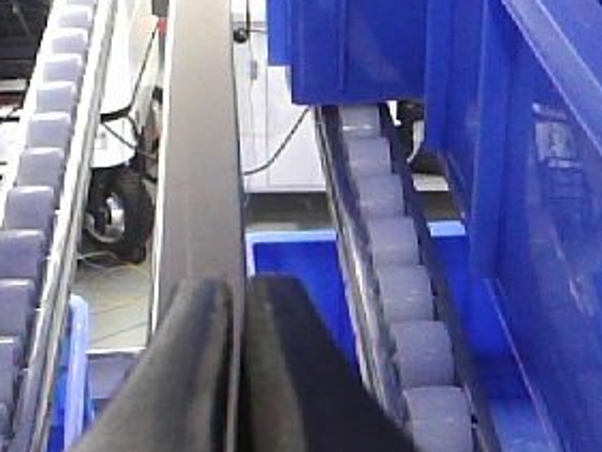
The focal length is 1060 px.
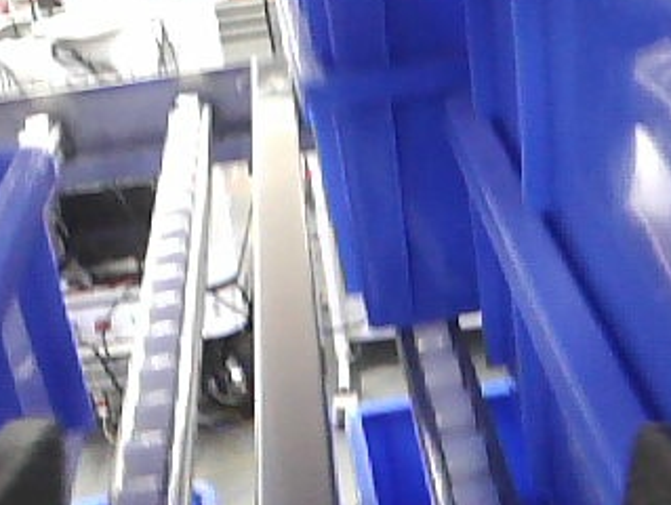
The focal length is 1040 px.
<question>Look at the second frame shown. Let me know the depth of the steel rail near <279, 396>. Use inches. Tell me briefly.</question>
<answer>22.3 in, roughly.</answer>
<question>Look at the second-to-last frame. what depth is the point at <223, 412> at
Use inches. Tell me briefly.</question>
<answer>3.7 in.</answer>
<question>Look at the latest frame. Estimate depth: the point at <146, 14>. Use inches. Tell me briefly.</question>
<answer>Approximately 69.4 in.</answer>
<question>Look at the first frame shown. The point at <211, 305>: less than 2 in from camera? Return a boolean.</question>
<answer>False</answer>
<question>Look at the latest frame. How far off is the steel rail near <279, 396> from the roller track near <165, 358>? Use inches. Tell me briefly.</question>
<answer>Best guess: 4.4 in.</answer>
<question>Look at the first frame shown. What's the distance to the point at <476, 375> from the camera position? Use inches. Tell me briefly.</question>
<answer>Looks like 16.8 in.</answer>
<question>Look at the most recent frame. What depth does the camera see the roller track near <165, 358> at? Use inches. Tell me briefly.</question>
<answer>It's about 25.6 in away.</answer>
